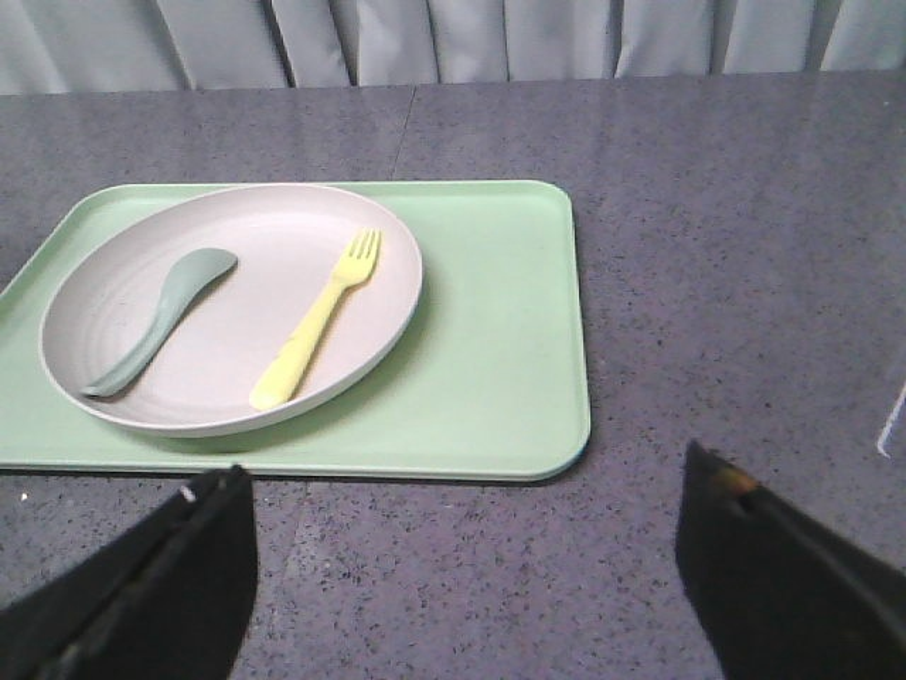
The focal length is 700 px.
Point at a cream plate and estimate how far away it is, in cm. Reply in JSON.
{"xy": [288, 233], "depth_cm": 49.9}
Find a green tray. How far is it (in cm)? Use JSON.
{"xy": [479, 393], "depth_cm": 38.6}
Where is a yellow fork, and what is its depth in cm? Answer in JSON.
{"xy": [354, 268], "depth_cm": 46.4}
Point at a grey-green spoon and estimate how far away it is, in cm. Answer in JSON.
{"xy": [196, 269], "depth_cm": 45.8}
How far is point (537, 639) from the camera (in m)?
0.290
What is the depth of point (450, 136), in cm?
61.5
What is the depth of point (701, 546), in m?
0.106
